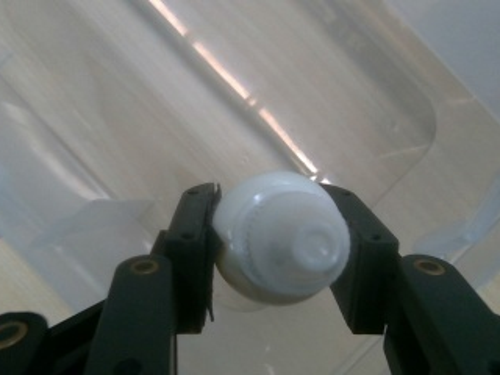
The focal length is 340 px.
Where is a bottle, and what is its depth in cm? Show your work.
Position in the image: (278, 222)
Opposite edges: (220, 273), (334, 205)
Span in the image = sqrt((334 - 220)**2 + (273 - 205)**2) = 133 px
Real span ~ 3.1 cm
Distance = focal length * real span / span in the image = 340 * 3.1 / 133 = 7.9 cm
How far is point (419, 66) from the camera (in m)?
0.205
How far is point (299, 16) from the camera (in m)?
0.203
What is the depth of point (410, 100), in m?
0.205
